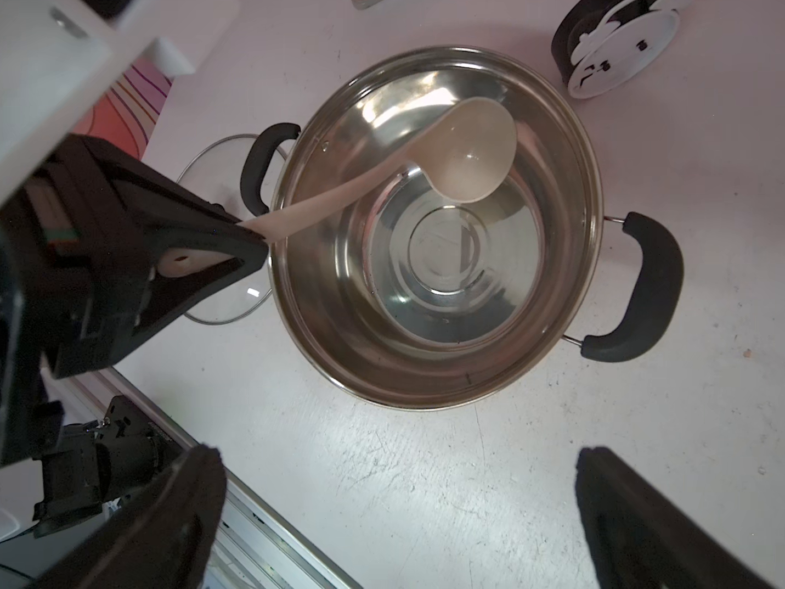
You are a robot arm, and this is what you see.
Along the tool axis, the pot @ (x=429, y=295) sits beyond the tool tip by 27.0 centimetres.
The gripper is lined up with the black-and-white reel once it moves 15.7 centimetres to the right and 10.9 centimetres up.
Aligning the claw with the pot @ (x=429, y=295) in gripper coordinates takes 2.2 centimetres to the right and 11.8 centimetres down.
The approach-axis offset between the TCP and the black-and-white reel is 25.7 centimetres.
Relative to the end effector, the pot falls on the right.
